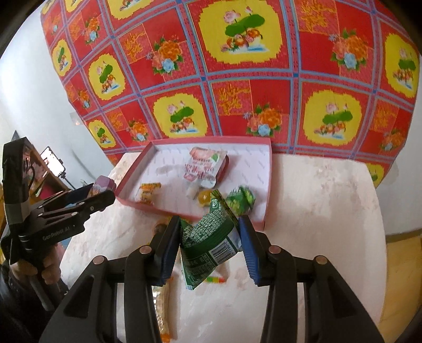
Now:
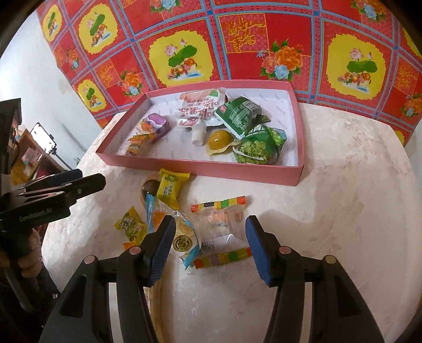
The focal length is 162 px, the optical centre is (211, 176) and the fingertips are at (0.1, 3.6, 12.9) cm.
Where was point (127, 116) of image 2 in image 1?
[137, 162]
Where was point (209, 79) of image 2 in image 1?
[204, 135]
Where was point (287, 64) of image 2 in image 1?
[269, 123]
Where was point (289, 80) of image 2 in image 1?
[271, 136]
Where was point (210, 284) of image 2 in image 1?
[201, 294]
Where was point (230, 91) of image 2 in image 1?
[222, 146]
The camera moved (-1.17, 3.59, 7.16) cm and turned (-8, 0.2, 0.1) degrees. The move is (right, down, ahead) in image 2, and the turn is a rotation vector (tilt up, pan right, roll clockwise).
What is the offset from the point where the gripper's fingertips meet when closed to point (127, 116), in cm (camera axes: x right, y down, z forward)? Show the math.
Same point in image 1: (137, 162)
Lens distortion: too large to triangulate
Depth: about 26.1 cm
Right of the camera: about -15.8 cm
Down from the camera: about -11.3 cm
From the fingertips = (right, down, depth) - fingertips = (-15.8, -11.3, 26.1) - (0.1, 3.6, 12.9) = (-15.9, -14.9, 13.2) cm
Is that point where the fingertips would close? no
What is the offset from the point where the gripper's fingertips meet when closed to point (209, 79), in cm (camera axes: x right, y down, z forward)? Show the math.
Same point in image 1: (204, 135)
Lens distortion: too large to triangulate
Depth: about 24.2 cm
Right of the camera: about -0.4 cm
Down from the camera: about -16.7 cm
From the fingertips = (right, down, depth) - fingertips = (-0.4, -16.7, 24.2) - (0.1, 3.6, 12.9) = (-0.5, -20.3, 11.3) cm
Is that point where the fingertips would close? no
